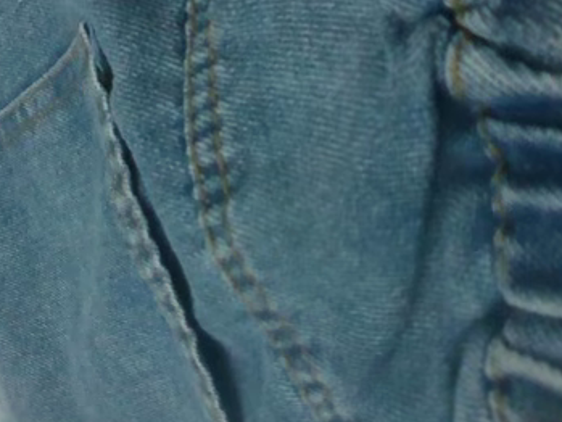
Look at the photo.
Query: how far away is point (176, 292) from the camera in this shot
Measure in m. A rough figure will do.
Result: 0.22 meters
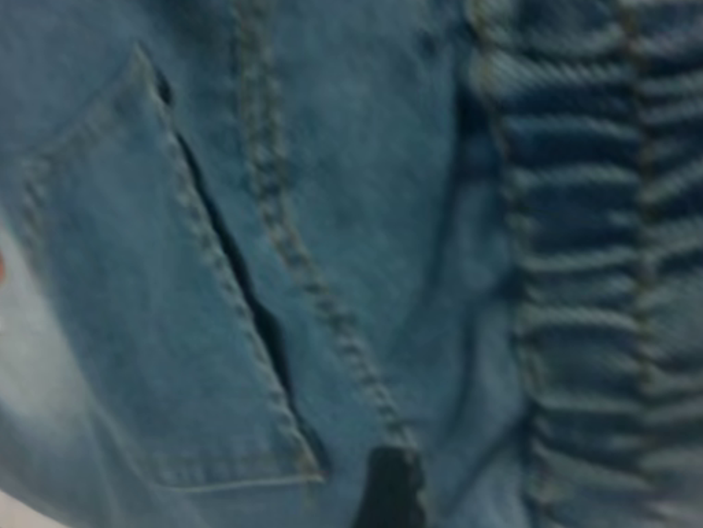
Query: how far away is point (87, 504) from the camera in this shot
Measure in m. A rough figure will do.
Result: 0.37 meters
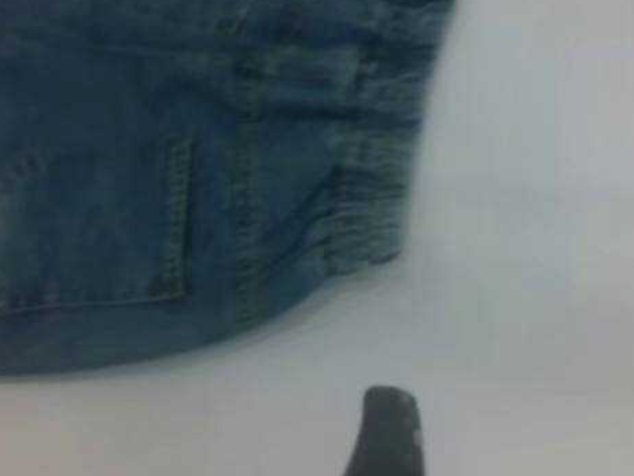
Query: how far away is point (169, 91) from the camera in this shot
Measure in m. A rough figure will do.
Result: 0.55 meters
